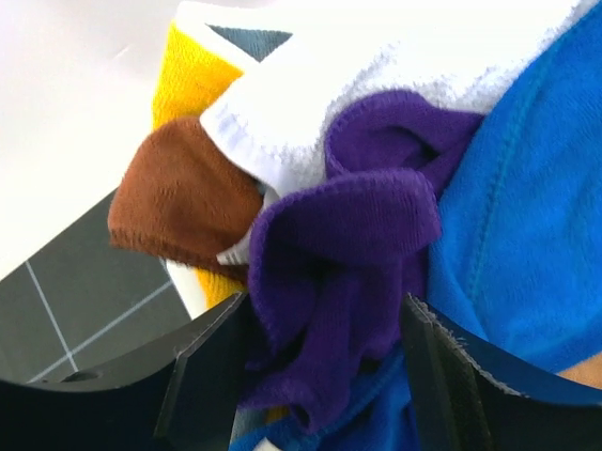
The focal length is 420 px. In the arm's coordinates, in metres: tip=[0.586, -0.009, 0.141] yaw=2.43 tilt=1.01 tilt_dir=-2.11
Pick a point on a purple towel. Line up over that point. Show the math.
Purple towel: at (352, 224)
Spot straight below the gripper: (324, 306)
Error right in the picture: about 0.014 m
Error up in the picture: about 0.025 m
Picture right, in the arm's axes = (cos(yaw), sin(yaw)) = (cos(2.43), sin(2.43)) = (-0.757, 0.653)
Picture up, in the arm's axes = (-sin(yaw), cos(yaw)) = (-0.653, -0.757)
Move = error right * picture right + error up * picture up = 0.014 * (-0.757, 0.653) + 0.025 * (-0.653, -0.757) = (-0.027, -0.010) m
Target = tip + move = (0.586, -0.009) + (-0.027, -0.010) = (0.559, -0.019) m
Distance to move = sqrt((-0.027)^2 + (-0.010)^2) = 0.029 m
Lined up before moving (within 0.02 m)? 0.029 >= 0.02, so no
